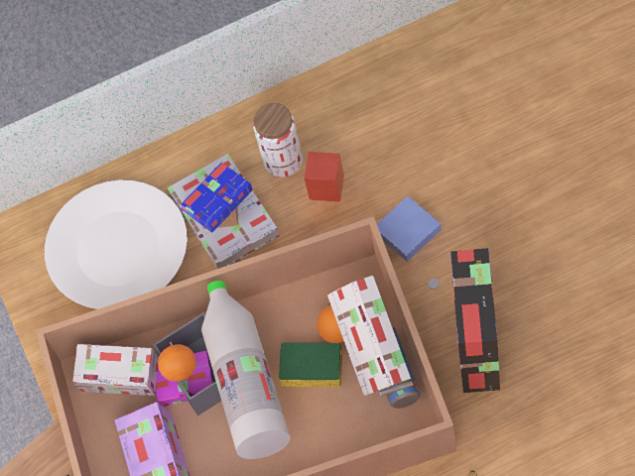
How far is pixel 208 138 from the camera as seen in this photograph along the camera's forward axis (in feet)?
10.542

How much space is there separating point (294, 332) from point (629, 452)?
0.601 m

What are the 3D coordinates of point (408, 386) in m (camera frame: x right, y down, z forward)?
(0.150, 0.244, 2.888)

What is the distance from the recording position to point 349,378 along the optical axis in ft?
9.732

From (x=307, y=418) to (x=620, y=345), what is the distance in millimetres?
540

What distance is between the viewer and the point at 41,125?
3.028 m

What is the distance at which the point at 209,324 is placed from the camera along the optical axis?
2.874 meters

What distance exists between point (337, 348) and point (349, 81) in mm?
552

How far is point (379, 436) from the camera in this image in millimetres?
2913

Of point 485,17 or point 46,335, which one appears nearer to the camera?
point 46,335

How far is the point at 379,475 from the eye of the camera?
9.436 ft

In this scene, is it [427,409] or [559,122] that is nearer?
[427,409]

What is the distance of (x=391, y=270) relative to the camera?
291.8 centimetres

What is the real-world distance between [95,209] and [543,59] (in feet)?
2.819

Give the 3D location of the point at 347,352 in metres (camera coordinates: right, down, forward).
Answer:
(0.052, 0.195, 2.988)

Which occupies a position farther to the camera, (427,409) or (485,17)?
(485,17)

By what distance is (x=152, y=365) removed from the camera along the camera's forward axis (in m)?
2.934

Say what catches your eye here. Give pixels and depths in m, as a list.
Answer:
- box (216, 196): 3.060 m
- block (323, 177): 3.056 m
